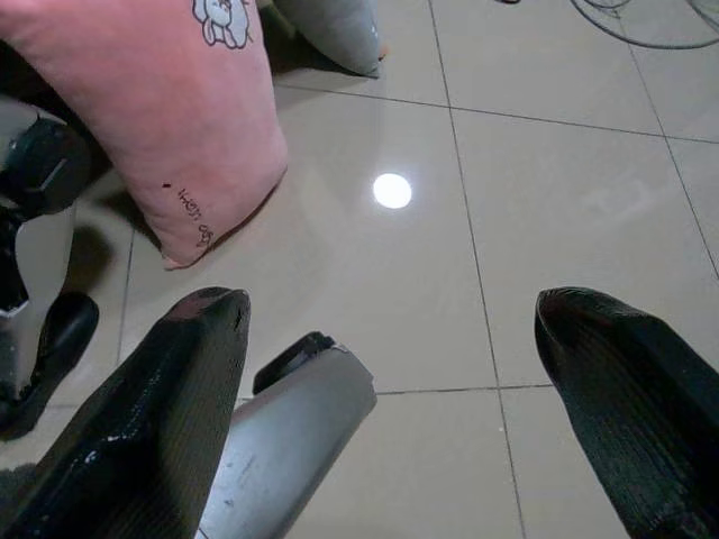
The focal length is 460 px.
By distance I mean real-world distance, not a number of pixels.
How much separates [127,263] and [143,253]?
26 millimetres

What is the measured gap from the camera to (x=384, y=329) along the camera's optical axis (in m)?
0.720

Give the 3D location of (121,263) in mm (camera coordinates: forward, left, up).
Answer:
(664, 340, 2)

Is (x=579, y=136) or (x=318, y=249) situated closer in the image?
(x=318, y=249)

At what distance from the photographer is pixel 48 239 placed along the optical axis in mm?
458

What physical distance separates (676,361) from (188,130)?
0.533 meters

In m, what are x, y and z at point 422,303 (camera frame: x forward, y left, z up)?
(0.753, -0.110, -0.064)

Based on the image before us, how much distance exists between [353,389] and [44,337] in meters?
0.468

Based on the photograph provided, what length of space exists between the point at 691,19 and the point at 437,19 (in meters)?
0.784

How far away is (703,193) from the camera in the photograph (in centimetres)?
100.7

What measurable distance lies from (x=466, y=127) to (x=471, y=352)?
459 millimetres

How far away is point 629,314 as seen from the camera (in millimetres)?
77

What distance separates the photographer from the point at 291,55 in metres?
0.890

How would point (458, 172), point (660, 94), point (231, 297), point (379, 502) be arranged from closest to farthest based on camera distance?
point (231, 297) → point (379, 502) → point (458, 172) → point (660, 94)

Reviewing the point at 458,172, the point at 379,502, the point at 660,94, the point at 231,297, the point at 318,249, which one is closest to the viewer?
the point at 231,297

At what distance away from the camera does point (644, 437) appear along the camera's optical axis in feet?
0.222

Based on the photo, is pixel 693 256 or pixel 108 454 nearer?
pixel 108 454

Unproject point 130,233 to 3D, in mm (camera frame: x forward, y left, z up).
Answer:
(682, 336, 48)

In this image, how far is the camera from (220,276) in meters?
0.691

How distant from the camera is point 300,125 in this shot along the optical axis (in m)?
0.838

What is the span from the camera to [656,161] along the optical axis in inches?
39.80

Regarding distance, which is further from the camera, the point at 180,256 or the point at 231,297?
the point at 180,256

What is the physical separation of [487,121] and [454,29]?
0.253 metres
